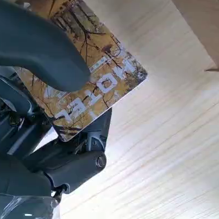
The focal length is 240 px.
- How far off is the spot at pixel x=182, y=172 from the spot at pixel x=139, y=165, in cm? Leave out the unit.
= 4.1
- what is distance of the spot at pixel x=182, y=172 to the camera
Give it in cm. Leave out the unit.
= 23.1
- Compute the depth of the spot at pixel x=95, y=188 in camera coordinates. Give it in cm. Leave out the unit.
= 23.8
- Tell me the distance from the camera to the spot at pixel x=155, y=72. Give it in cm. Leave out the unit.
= 18.2
